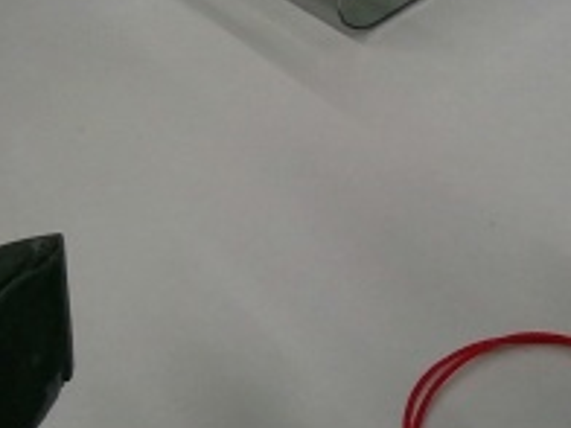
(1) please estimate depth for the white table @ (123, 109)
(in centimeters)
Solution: about 21.8 cm
